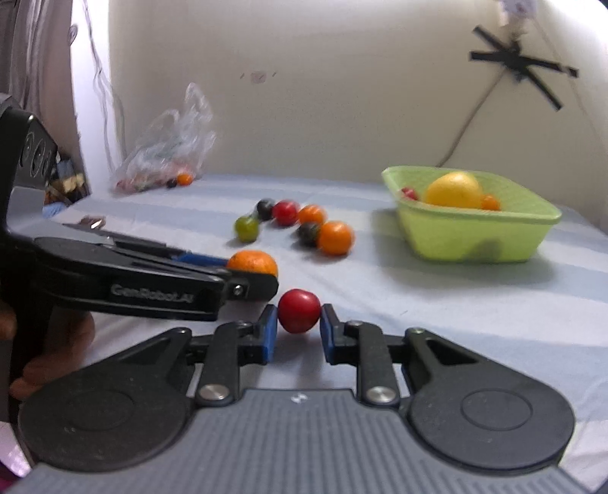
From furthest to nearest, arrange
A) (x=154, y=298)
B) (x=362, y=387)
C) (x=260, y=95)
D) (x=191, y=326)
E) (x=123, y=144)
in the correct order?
1. (x=123, y=144)
2. (x=260, y=95)
3. (x=191, y=326)
4. (x=154, y=298)
5. (x=362, y=387)

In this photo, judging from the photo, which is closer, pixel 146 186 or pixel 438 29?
pixel 438 29

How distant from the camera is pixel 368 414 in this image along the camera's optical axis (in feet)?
0.164

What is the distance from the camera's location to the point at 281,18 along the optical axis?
42.7 cm

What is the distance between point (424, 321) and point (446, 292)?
0.127 feet

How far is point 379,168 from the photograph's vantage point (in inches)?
19.61

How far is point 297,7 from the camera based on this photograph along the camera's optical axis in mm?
404

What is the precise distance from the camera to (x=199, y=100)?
57.2cm

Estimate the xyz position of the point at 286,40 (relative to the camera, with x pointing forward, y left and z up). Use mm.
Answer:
(447, 21, 398)

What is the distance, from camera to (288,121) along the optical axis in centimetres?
52.7

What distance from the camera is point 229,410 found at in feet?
0.168

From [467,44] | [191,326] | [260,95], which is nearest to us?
[191,326]

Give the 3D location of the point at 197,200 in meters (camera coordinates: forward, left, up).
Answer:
(0.449, 0.166, 0.075)

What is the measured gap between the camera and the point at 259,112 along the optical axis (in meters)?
0.541

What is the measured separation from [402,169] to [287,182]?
238 mm

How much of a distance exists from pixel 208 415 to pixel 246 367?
0.345ft

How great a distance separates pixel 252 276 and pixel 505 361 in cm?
15.4

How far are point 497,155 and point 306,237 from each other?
394 mm

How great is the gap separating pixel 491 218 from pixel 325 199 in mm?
247

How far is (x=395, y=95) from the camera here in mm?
424

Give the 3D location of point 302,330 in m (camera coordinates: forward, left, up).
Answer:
(0.142, -0.003, -0.044)

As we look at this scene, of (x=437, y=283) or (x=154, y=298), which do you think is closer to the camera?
(x=154, y=298)

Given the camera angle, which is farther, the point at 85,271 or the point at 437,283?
the point at 437,283
